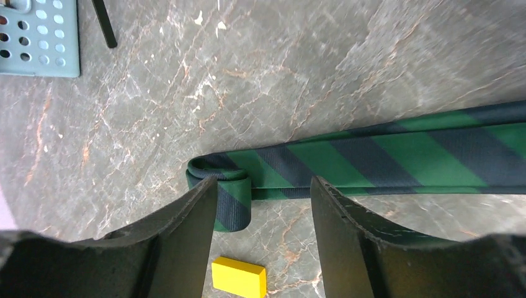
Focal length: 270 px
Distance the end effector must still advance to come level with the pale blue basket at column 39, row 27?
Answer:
About 0.189 metres.
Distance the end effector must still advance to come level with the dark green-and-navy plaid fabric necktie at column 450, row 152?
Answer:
About 0.013 metres.
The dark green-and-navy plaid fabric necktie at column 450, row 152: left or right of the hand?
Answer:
Right.
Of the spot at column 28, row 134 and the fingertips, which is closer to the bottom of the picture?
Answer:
The fingertips.
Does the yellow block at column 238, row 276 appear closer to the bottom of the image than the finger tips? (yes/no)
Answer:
Yes.
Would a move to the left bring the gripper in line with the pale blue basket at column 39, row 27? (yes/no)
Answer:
Yes.
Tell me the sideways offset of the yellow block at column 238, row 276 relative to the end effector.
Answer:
Left: 0.023 metres.
